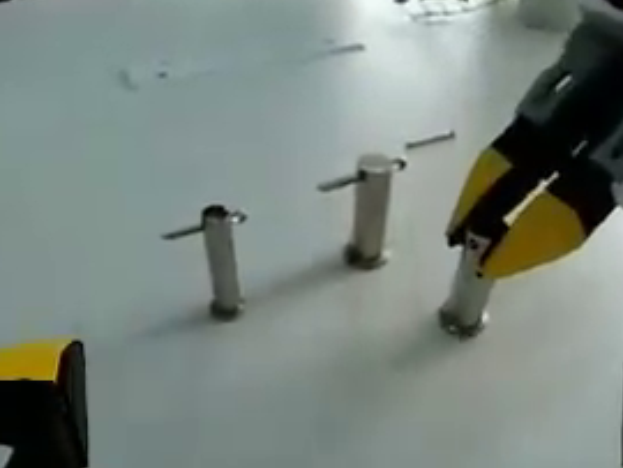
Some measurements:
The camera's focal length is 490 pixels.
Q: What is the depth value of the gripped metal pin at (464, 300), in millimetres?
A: approx. 233 millimetres
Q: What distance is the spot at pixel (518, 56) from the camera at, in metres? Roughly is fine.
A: approx. 0.60 metres
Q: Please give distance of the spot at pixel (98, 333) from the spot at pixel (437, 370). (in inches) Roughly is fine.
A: approx. 7 inches
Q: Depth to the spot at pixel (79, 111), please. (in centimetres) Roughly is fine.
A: approx. 42 centimetres
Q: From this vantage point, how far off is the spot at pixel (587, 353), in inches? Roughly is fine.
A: approx. 9 inches
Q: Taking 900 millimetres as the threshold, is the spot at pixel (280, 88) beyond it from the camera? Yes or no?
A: no
